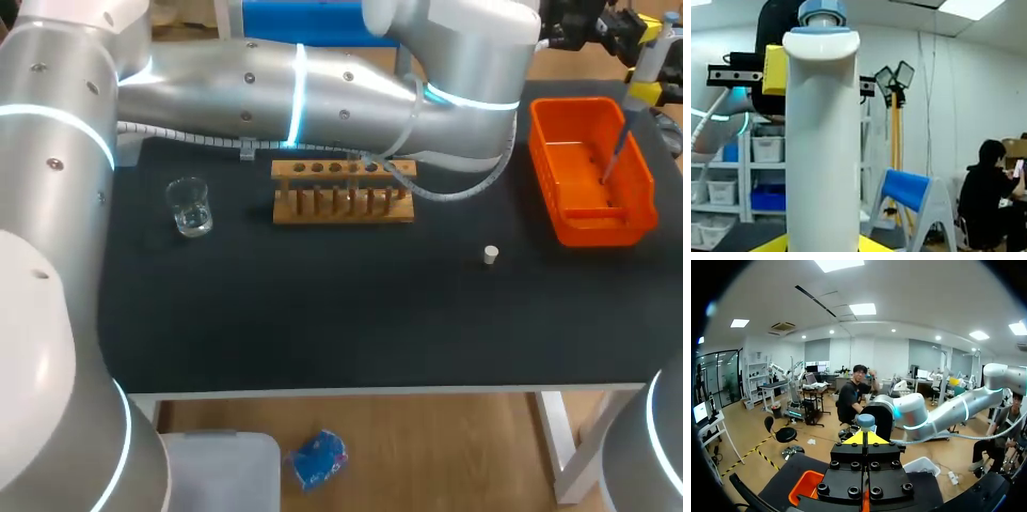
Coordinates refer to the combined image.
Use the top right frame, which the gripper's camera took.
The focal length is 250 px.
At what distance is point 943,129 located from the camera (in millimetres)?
3040

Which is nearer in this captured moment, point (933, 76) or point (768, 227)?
point (768, 227)

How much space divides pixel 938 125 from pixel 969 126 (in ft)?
1.655

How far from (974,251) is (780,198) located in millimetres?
2062

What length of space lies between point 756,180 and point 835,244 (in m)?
2.705

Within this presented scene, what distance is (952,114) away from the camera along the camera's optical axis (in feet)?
10.159

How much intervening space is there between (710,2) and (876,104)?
7.197 feet

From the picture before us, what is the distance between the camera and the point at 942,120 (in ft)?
10.015

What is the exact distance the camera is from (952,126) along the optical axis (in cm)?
307.4

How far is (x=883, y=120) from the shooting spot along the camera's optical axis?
111.72 inches

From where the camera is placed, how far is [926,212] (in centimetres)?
40.6

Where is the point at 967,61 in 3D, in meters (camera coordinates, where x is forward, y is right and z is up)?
(3.255, 1.561, 0.935)

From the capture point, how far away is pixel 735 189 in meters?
2.090

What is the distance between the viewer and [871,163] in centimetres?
231.3

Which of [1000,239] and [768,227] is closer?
[768,227]

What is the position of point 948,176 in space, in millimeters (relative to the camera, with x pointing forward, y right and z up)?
(2981, 1145, -618)

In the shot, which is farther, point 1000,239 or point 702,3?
point 702,3
